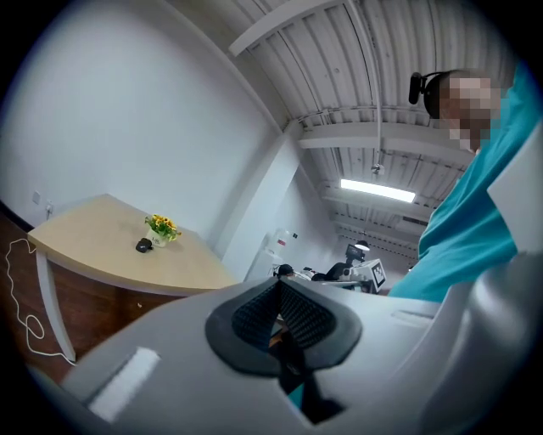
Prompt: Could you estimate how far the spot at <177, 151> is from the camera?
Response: Close to 3.3 ft.

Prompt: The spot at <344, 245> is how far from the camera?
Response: 15.1 ft or so.

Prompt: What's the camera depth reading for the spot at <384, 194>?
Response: The spot at <384, 194> sits about 5.2 ft away.

